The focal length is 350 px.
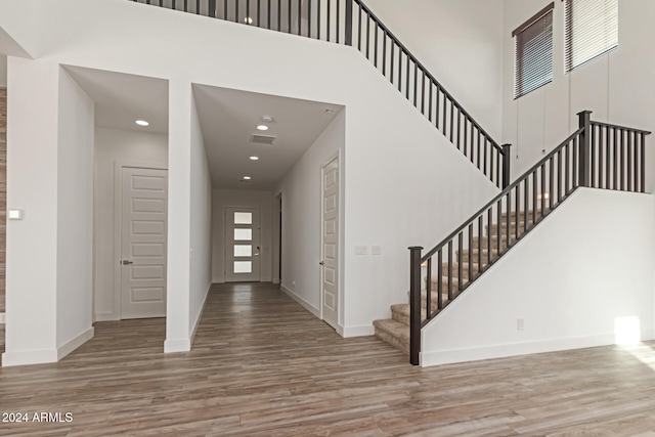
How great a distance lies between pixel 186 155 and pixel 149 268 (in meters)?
2.45

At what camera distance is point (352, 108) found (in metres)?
4.39

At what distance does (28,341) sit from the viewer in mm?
3312

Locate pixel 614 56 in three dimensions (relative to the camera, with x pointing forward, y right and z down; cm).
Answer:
(501, 411, -232)

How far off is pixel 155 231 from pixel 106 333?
158 cm

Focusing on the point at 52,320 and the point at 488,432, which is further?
the point at 52,320

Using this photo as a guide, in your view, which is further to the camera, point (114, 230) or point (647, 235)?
point (114, 230)

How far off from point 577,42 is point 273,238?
8231 millimetres

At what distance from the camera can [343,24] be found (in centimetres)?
606

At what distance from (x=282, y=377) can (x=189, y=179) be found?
2278mm

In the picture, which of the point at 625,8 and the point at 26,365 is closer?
the point at 26,365

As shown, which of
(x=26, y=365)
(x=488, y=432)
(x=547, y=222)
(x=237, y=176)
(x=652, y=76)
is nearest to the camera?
(x=488, y=432)

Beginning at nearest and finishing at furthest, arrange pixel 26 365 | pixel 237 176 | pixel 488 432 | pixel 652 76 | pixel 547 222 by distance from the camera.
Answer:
pixel 488 432
pixel 26 365
pixel 547 222
pixel 652 76
pixel 237 176

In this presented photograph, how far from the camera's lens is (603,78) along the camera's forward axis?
16.9 feet

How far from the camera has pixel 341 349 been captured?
3816 millimetres

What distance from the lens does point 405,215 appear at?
4629 millimetres

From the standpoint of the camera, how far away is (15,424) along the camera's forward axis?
228 cm

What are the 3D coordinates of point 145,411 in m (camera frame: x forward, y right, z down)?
(2.43, -1.26, 1.34)

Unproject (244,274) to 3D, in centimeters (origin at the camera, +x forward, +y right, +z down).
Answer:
(1032, -246, 166)

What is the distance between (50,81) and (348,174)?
3.21 m

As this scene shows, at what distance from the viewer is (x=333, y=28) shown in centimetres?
604

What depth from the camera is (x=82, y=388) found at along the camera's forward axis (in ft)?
9.20

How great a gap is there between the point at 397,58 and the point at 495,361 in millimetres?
4938
